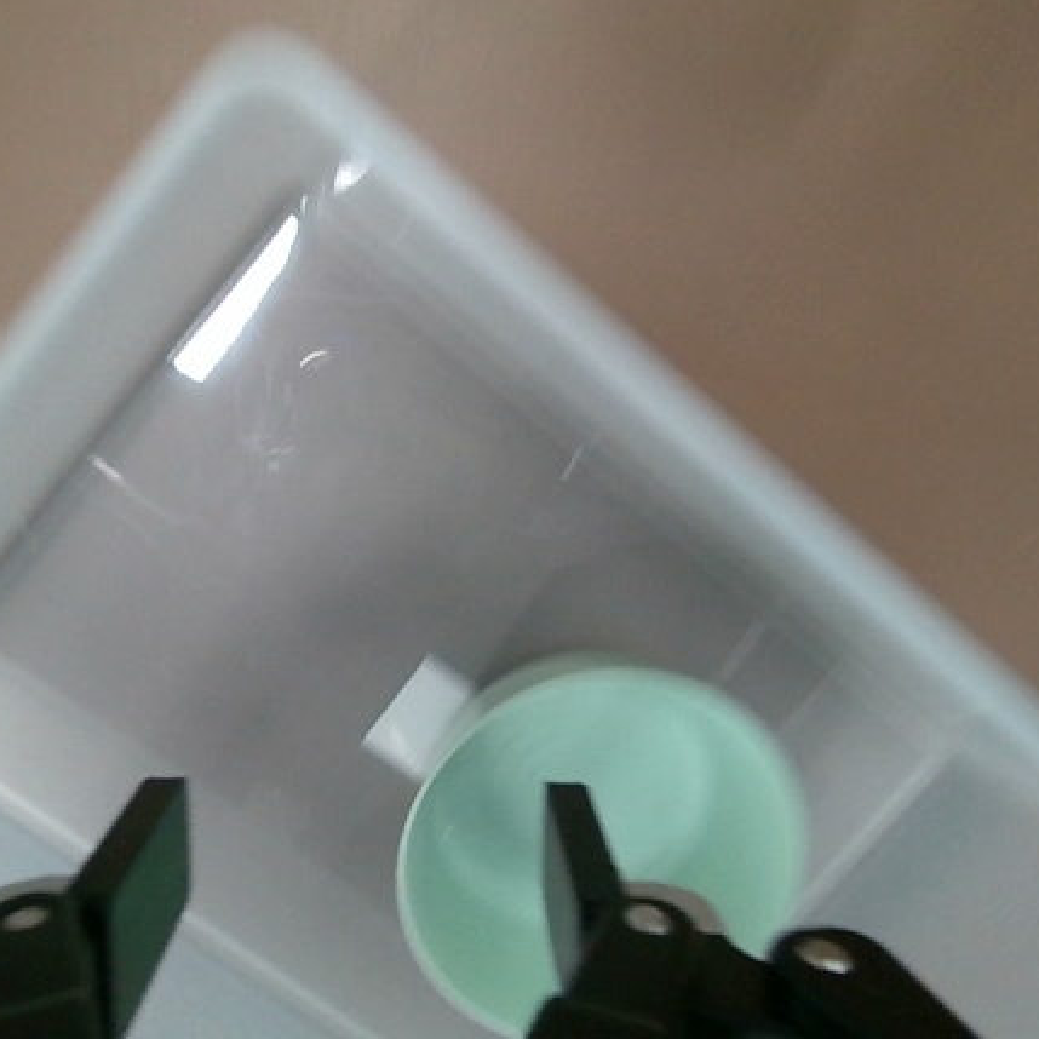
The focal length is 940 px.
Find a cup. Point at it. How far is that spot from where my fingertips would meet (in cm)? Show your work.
Where the fingertips would meet: at (365, 823), depth ≈ 16.4 cm
Cup: at (698, 798), depth ≈ 32.4 cm
Forward = object depth − fingertip depth = 32.4 − 16.4 = 16.0 cm
Right of the fingertips ≈ 10.6 cm
Down from the fingertips ≈ 5.2 cm
Straight-line distance = √(forward² + right² + down²) = √(16.0² + 10.6² + 5.2²) = 19.9 cm
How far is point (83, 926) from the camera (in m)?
0.115
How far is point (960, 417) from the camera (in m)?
0.305
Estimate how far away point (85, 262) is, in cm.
27.7
